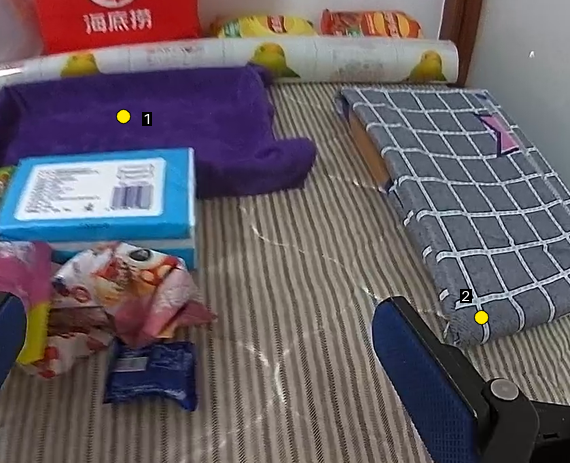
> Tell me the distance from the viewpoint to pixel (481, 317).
11.3 inches
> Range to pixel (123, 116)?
18.2 inches
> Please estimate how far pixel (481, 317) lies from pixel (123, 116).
17.1 inches
